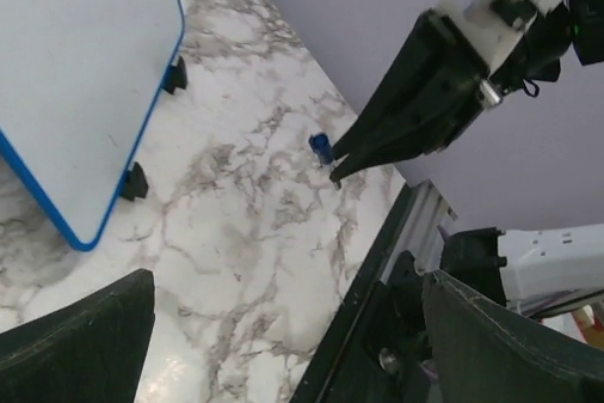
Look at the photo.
For the blue marker cap located at (320, 145) to reach the whiteboard located at (55, 29), which vertical direction in the image does it need to move?
up
Tell me which way the whiteboard located at (55, 29) should move sideways to be centred in the frame.
right
Quick one: left or right to line the gripper up with the blue marker cap located at (320, 145)?
right
